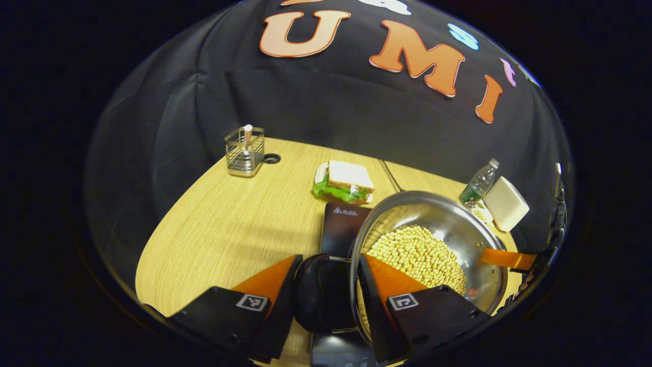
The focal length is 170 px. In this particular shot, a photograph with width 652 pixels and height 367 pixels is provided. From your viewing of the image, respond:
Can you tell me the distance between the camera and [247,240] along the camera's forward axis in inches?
9.16

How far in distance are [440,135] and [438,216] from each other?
0.502m

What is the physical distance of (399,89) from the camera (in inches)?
16.91

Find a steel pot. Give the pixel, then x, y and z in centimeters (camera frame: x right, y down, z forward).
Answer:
(443, 219), at (19.4, 6.4, 22.6)

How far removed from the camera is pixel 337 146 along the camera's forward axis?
0.618m

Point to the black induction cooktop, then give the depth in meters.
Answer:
(344, 224), 0.245 meters

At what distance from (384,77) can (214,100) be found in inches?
25.39

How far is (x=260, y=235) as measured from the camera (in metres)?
0.250

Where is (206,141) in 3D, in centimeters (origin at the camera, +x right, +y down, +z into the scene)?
(-53.9, -22.5, 54.5)

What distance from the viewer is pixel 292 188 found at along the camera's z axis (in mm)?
370

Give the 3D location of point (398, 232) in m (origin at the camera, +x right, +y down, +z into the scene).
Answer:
(0.101, 0.076, 0.218)

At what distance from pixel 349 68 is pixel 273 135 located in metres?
0.405

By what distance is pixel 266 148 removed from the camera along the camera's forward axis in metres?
0.506

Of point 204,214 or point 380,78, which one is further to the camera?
point 380,78

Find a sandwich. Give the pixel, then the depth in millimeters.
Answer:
(346, 182), 353 millimeters

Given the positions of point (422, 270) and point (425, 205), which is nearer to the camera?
point (422, 270)

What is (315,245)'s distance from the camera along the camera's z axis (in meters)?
0.258

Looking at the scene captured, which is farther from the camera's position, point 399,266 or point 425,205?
point 425,205

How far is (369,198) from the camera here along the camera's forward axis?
1.227 feet

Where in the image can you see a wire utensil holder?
(244, 151)

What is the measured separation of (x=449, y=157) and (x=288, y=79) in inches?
29.58
